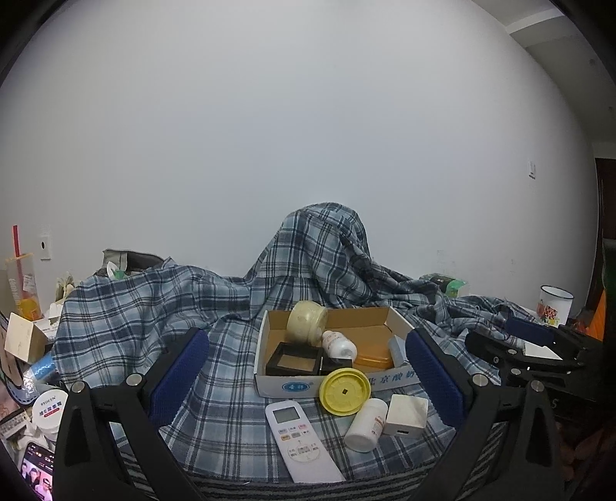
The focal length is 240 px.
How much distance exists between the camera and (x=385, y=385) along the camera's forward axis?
26.0cm

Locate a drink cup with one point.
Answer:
(23, 287)

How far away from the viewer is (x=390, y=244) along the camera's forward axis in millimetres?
651

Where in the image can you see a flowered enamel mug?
(554, 306)

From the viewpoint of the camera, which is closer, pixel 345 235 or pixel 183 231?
pixel 345 235

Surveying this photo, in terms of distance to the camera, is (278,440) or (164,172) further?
(164,172)

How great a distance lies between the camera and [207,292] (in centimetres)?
42.3

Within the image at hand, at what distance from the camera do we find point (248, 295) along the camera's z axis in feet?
1.471

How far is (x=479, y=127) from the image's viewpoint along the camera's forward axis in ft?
2.008

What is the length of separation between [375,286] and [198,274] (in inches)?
14.68

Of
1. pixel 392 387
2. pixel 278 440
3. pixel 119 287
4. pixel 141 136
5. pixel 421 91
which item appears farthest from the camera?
pixel 421 91

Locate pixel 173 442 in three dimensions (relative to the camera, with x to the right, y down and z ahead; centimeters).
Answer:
(-12.9, 17.5, 14.8)

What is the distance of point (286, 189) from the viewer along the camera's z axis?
568mm

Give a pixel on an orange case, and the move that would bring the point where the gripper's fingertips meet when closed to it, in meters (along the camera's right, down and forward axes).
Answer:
(374, 353), offset (0.107, 0.115, 0.220)

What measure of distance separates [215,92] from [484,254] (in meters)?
1.054

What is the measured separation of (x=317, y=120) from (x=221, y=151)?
25.6 cm

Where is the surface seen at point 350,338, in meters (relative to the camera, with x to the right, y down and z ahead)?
(0.076, 0.138, 0.398)

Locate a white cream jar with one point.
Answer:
(49, 409)

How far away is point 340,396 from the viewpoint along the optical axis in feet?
0.761

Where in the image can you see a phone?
(37, 474)

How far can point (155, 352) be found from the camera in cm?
25.6

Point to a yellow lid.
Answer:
[345, 391]

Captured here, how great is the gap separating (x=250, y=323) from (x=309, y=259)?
164 mm
